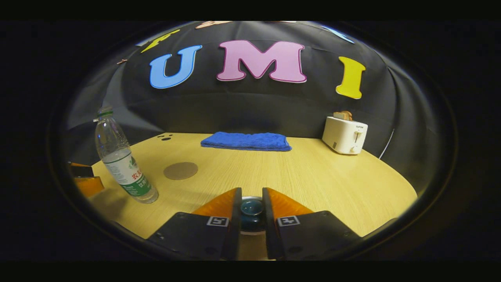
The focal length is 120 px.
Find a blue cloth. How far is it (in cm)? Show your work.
Pixel: (245, 141)
Edges: (203, 140), (287, 142)
Apparent size = sqrt((287 - 203)**2 + (142 - 140)**2) = 84 px
True size ~ 37.5 cm
Depth = focal length * true size / apparent size = 120 * 37.5 / 84 = 53.6 cm
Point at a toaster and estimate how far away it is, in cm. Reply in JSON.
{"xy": [344, 134], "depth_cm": 39.7}
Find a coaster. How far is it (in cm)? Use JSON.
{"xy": [180, 170], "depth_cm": 31.4}
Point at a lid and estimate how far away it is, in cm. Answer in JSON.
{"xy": [251, 206], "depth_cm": 10.9}
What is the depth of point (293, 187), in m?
0.260
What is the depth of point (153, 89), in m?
0.523
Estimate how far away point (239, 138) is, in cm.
57.2
